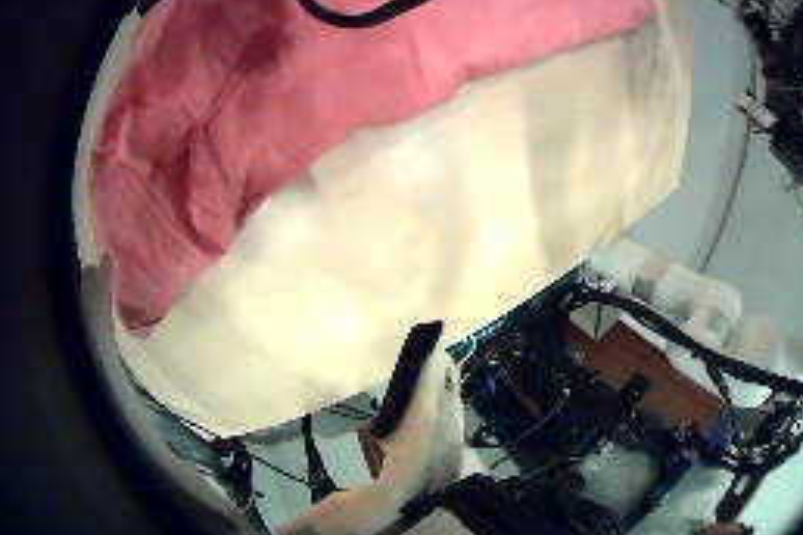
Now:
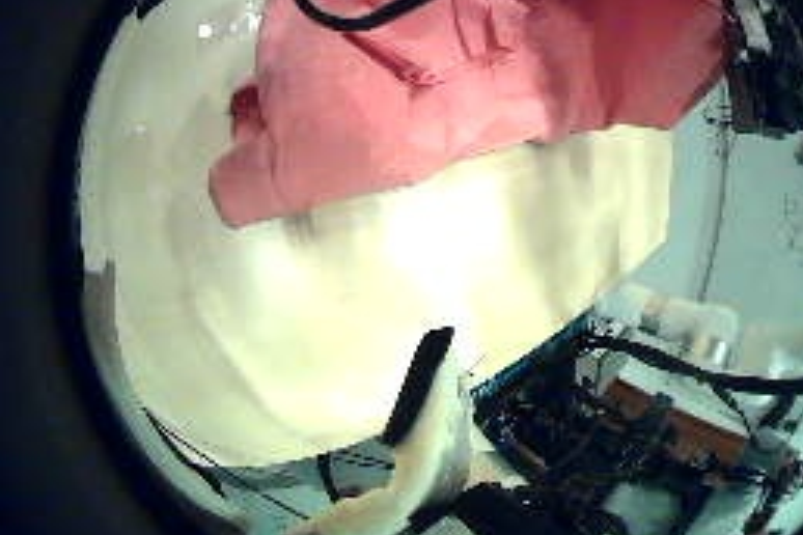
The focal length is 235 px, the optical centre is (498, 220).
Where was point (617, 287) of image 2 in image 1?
[615, 242]
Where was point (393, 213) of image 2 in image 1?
[302, 197]
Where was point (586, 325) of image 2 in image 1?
[577, 278]
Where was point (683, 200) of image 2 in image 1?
[704, 144]
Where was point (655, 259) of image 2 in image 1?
[662, 209]
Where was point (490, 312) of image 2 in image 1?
[445, 284]
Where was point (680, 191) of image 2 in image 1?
[701, 133]
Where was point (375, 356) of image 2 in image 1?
[326, 333]
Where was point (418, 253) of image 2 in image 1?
[341, 235]
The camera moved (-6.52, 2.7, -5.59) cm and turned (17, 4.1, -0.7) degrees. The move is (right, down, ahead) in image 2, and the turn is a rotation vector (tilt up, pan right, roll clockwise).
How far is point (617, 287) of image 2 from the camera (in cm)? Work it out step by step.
Match in image 1: (615, 242)
Lens distortion: too large to triangulate
Depth by eye ≈ 48.1 cm
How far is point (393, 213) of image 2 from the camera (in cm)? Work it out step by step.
Match in image 1: (302, 197)
Lens distortion: too large to triangulate
Depth by eye ≈ 18.2 cm
